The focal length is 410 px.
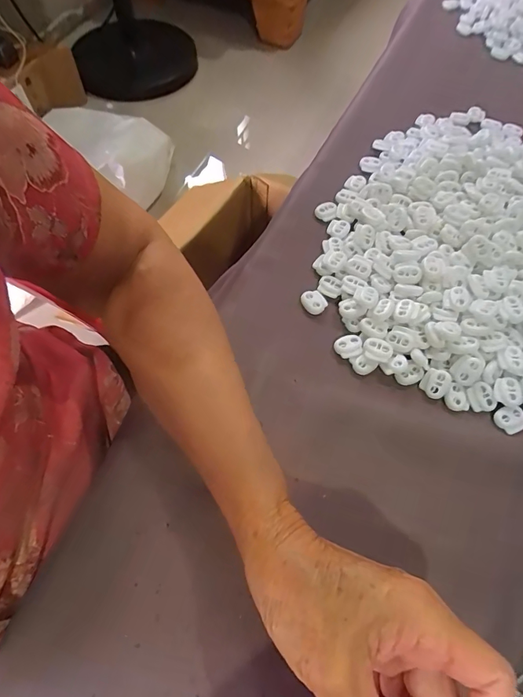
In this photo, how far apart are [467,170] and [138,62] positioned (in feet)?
4.736

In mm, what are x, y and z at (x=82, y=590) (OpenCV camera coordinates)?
(-110, 150, 245)

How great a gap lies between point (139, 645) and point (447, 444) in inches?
9.14

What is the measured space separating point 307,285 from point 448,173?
0.592 feet

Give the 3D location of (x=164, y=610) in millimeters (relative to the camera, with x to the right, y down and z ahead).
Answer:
(-58, 157, 237)

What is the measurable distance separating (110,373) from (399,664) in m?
0.308

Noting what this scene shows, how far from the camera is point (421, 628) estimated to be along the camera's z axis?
6.79 inches

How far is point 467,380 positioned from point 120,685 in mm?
295

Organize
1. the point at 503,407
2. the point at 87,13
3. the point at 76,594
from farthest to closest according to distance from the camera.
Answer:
the point at 87,13 > the point at 503,407 > the point at 76,594

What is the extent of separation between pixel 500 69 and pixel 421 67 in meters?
0.101

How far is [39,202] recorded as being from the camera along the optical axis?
0.217 m

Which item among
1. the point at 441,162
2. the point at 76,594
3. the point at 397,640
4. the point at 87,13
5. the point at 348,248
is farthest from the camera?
the point at 87,13

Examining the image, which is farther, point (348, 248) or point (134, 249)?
point (348, 248)

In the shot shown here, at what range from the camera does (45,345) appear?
0.365 metres

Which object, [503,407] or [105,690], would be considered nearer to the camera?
[105,690]

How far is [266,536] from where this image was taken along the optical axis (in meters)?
0.201

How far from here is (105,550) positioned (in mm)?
255

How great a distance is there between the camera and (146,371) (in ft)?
0.876

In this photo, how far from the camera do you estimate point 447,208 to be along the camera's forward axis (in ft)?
1.210

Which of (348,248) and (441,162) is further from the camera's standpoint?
(441,162)

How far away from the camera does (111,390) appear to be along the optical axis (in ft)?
1.213

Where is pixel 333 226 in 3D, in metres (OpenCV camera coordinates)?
(0.067, -0.112, 0.388)

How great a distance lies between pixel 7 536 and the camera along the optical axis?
237 mm
